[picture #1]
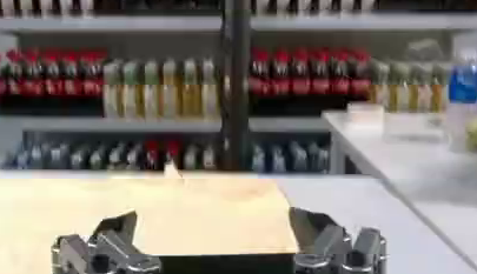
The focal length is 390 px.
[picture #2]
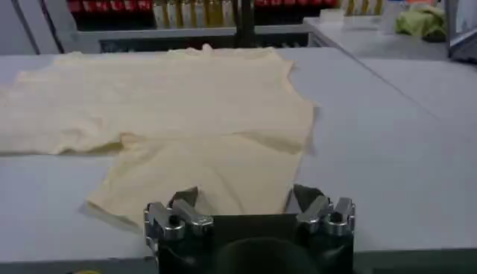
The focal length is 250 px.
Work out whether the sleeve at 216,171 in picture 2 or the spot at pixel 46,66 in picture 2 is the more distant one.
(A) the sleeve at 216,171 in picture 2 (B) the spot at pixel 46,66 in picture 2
B

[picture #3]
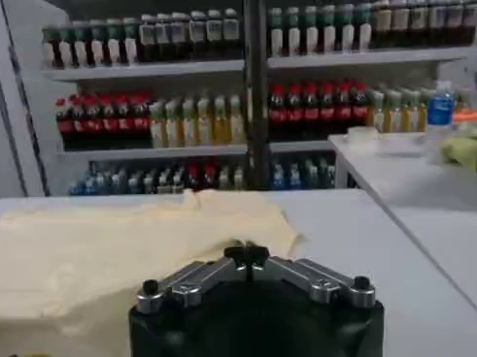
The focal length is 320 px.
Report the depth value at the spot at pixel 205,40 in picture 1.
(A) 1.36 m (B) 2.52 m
A

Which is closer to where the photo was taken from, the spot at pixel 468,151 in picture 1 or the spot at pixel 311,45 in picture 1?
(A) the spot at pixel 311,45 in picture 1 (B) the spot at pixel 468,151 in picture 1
B

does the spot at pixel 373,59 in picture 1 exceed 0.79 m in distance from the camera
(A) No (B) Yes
B

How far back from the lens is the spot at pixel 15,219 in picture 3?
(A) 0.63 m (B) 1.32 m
A

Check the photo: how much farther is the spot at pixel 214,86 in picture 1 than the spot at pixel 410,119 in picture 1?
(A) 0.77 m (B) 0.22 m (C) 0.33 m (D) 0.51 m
C

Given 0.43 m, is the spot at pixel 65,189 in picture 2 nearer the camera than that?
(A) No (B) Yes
B

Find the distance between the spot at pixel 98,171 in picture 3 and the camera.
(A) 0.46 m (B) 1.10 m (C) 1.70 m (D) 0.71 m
C

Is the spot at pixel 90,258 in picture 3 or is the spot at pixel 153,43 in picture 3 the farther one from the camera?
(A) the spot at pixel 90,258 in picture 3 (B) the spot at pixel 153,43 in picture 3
B

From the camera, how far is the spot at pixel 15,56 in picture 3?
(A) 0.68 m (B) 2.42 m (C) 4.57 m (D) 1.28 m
D

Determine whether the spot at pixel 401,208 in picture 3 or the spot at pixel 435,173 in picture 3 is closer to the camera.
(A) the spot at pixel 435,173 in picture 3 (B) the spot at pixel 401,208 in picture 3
B

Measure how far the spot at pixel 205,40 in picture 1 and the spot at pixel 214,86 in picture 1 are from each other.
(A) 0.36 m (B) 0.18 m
B

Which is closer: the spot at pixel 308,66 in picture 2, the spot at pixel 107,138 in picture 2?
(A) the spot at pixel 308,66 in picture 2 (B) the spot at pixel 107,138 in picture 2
B

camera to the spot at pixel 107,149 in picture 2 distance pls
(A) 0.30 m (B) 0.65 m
A

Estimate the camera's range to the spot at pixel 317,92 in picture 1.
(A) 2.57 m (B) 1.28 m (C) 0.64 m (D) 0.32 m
B

